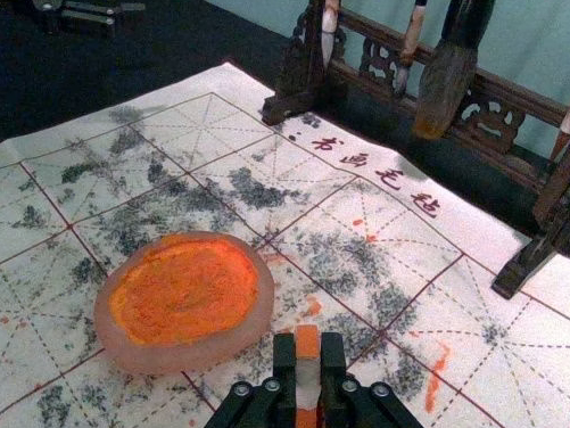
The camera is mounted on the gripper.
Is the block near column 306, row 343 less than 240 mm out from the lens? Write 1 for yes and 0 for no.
1
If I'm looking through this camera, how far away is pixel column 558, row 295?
About 289 mm.
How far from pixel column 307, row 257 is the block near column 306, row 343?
About 148 mm.
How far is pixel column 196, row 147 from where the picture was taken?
About 394 mm.
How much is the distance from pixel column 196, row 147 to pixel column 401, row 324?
About 231 mm.
